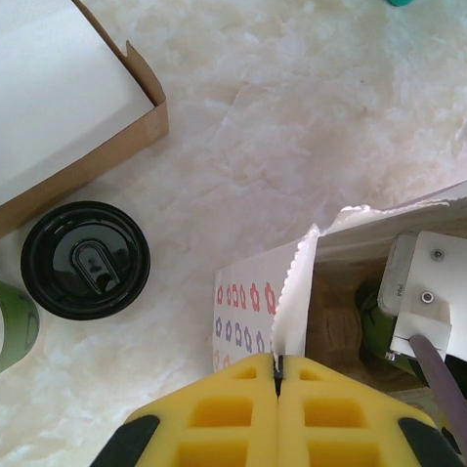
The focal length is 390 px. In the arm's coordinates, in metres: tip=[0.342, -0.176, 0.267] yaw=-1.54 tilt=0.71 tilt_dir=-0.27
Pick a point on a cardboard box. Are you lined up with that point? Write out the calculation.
Cardboard box: at (150, 127)
Spot straight below the gripper: (205, 335)
Error right in the picture ≈ -0.056 m
Error up in the picture ≈ 0.169 m
Picture right, in the arm's axes = (cos(yaw), sin(yaw)) = (cos(-1.54), sin(-1.54)) = (0.031, -1.000)
Picture up, in the arm's axes = (-sin(yaw), cos(yaw)) = (1.000, 0.031)
Move = error right * picture right + error up * picture up = -0.056 * (0.031, -1.000) + 0.169 * (1.000, 0.031) = (0.167, 0.061) m
New position = tip + move = (0.342, -0.176) + (0.167, 0.061) = (0.509, -0.115) m
Length of the move = sqrt(0.167^2 + 0.061^2) = 0.178 m
Lined up (within 0.02 m)? 0.178 >= 0.02, so no
